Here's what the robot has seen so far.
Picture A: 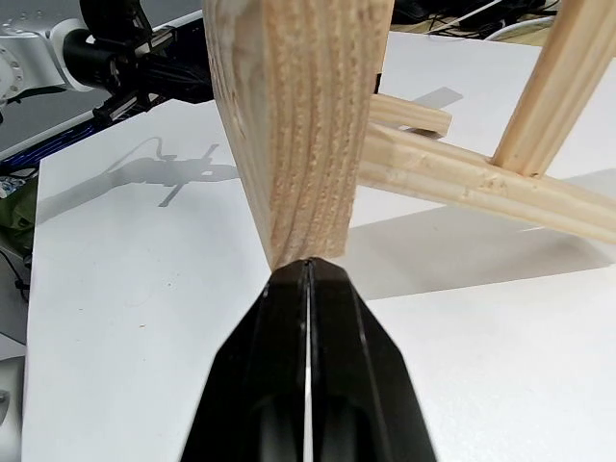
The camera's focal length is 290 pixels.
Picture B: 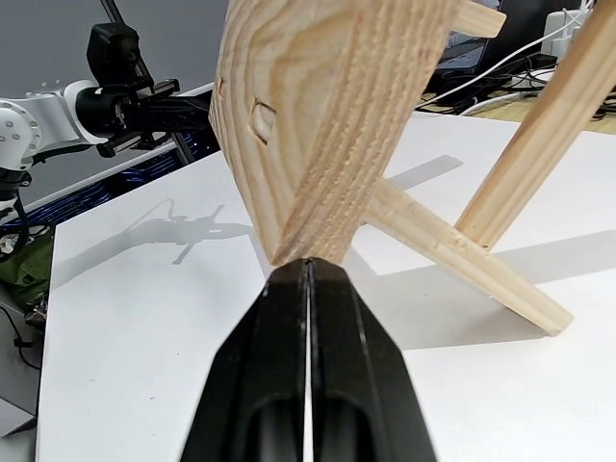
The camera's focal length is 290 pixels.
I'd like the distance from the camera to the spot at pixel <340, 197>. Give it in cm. roughly 10.0 cm
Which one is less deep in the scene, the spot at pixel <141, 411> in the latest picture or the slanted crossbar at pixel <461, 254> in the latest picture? the slanted crossbar at pixel <461, 254> in the latest picture
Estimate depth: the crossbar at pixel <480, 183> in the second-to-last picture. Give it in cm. roughly 14.0 cm
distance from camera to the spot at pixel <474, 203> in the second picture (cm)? roughly 17.4 cm
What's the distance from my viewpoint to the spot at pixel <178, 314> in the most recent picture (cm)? roughly 31.9 cm
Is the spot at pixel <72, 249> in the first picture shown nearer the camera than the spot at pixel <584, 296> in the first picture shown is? no
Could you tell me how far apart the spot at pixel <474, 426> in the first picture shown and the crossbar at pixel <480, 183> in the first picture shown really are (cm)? roughly 12.4 cm
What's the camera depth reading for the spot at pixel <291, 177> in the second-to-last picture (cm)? roughly 8.9 cm
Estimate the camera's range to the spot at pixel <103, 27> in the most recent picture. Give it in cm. roughly 25.0 cm
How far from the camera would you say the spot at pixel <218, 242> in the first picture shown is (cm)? roughly 29.1 cm
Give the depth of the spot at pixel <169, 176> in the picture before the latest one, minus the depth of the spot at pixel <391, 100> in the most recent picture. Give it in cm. 31.3 cm
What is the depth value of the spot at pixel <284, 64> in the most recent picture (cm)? roughly 9.9 cm
